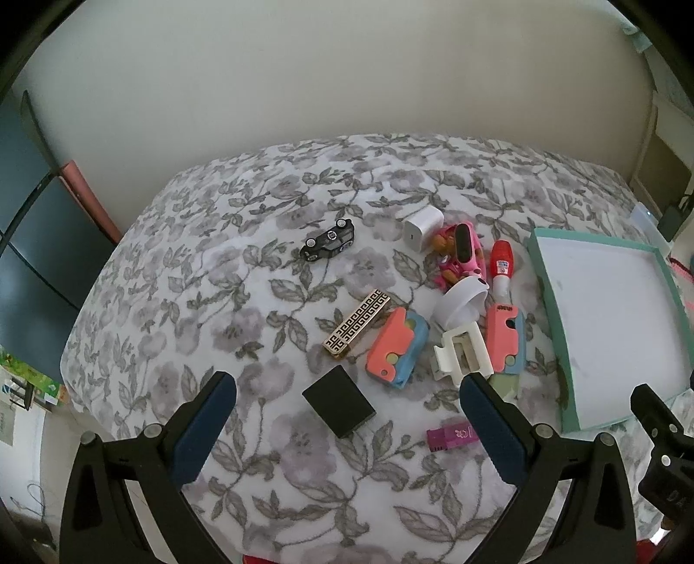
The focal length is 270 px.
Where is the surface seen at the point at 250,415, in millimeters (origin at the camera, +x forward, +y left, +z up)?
(238, 96, -118)

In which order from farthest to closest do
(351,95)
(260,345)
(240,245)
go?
(351,95) → (240,245) → (260,345)

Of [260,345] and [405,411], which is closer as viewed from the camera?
[405,411]

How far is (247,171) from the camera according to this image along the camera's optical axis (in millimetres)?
520

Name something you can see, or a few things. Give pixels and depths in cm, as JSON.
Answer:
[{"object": "black rectangular block", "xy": [338, 401], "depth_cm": 20.6}, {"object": "gold patterned bar", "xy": [358, 323], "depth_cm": 25.5}, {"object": "red-capped tube", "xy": [502, 265], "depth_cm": 25.2}, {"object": "flowered bedspread", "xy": [182, 269], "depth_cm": 38.1}, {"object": "black toy car", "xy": [328, 245], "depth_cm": 30.7}, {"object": "white clip", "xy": [462, 354], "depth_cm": 21.0}]

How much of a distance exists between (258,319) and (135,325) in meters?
0.254

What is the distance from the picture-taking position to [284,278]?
0.323m

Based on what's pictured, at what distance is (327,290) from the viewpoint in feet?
0.989

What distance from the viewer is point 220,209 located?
17.90 inches

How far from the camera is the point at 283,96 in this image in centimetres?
48.1

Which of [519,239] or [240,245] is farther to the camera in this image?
[240,245]

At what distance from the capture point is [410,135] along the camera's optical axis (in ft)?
1.540

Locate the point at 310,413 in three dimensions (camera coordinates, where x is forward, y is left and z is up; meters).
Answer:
(0.230, 0.033, -0.107)

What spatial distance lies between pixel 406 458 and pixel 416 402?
0.052 metres

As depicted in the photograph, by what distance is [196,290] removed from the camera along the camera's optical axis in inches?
13.69

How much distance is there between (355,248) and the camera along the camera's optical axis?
0.327 meters

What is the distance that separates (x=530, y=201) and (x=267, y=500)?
0.508m

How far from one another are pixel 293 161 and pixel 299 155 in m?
0.026
